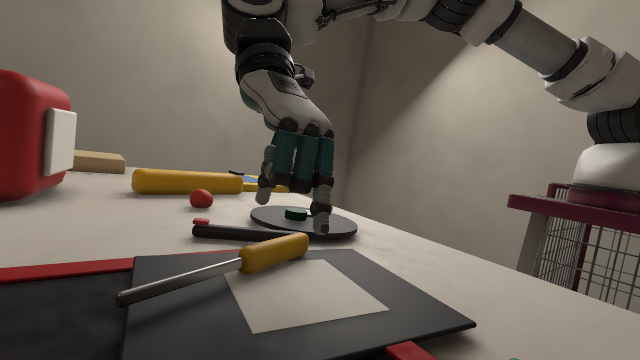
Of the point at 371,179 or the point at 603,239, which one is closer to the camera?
the point at 603,239

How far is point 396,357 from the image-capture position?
0.188 meters

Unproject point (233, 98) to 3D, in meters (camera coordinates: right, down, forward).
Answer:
(-0.621, -0.585, 2.142)

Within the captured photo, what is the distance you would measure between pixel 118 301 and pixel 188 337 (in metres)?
0.047

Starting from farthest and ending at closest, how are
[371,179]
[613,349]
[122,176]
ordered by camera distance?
1. [371,179]
2. [122,176]
3. [613,349]

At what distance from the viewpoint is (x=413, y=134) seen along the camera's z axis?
236.1 cm

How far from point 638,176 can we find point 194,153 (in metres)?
2.083

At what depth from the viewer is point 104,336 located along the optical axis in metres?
0.172

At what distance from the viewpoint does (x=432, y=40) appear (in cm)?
228.2

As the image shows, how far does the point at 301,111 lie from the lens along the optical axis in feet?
0.864

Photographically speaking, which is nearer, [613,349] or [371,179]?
[613,349]

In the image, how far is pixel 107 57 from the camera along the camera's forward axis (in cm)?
167.9

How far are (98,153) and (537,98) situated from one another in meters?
2.113

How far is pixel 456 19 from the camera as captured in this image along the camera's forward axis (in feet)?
1.695

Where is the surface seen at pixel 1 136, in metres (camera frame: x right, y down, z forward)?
(-0.409, -0.056, 0.383)

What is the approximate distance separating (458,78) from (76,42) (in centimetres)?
233.0

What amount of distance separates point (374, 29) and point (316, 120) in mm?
2885

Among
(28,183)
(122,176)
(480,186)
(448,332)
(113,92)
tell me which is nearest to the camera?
(448,332)

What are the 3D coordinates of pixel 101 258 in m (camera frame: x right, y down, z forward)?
(-0.211, 0.076, 0.288)

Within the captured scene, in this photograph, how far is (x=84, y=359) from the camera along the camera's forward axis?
0.504 ft

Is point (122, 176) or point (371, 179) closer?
point (122, 176)

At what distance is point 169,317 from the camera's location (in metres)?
0.191

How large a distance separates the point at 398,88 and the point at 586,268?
1717 mm
